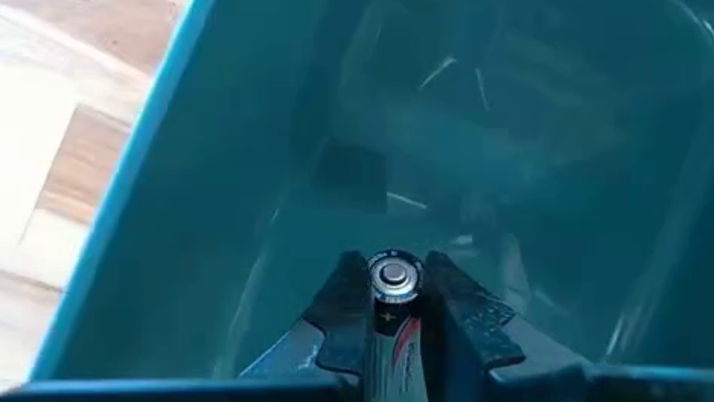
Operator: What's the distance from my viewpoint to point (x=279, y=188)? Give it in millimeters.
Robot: 140
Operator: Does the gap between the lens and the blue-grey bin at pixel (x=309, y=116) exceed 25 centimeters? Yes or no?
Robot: No
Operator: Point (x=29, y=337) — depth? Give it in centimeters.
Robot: 13.8
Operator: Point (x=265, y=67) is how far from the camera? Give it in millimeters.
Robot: 134
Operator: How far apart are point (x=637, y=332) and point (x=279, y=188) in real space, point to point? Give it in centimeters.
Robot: 11.6
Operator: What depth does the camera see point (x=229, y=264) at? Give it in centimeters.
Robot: 13.7
